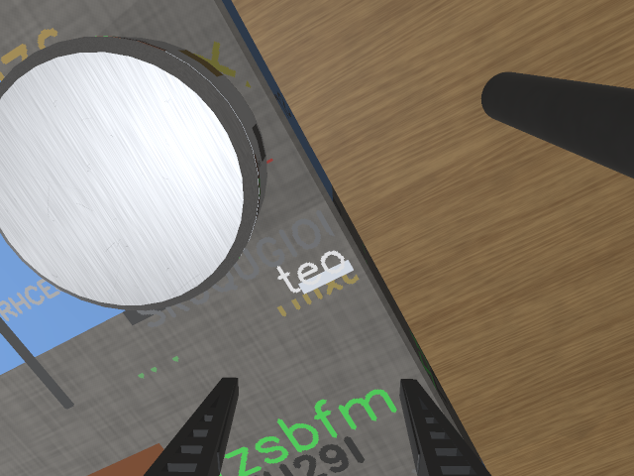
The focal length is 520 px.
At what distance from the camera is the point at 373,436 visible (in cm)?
22.7

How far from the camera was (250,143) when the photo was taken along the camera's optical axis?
0.501 ft

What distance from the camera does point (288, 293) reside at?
8.00 inches

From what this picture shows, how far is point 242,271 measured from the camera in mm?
200

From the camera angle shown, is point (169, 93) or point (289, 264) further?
point (289, 264)

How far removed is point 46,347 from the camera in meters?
0.213

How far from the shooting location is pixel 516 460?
1283mm

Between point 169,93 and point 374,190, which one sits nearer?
point 169,93

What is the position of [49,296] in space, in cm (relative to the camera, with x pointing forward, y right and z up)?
(20.5, -10.6, -2.3)

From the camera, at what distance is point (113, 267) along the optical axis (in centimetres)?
16.2

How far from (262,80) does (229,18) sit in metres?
0.022

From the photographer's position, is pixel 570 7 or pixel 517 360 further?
pixel 517 360

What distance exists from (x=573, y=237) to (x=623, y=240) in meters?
0.106

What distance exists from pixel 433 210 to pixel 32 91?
0.969 m

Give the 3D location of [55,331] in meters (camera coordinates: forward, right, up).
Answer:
(0.210, -0.106, -0.038)

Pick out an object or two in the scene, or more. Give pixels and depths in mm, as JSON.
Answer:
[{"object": "can", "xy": [127, 171], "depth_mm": 151}]

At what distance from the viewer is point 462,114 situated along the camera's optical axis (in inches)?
39.02

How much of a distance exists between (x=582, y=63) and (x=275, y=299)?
973 millimetres
